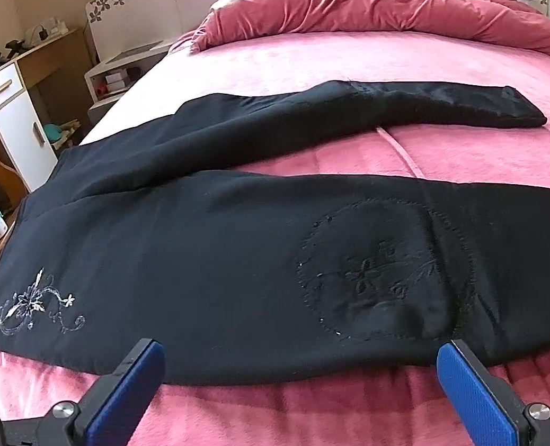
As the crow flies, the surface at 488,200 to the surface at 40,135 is 1722 mm.
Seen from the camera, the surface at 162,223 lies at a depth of 308 mm.
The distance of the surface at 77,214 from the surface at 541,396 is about 480 mm.
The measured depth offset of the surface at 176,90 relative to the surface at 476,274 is 444 mm.
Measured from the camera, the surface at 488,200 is 265 mm away.
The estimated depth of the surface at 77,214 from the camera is 340 mm.
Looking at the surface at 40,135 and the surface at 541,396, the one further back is the surface at 40,135.
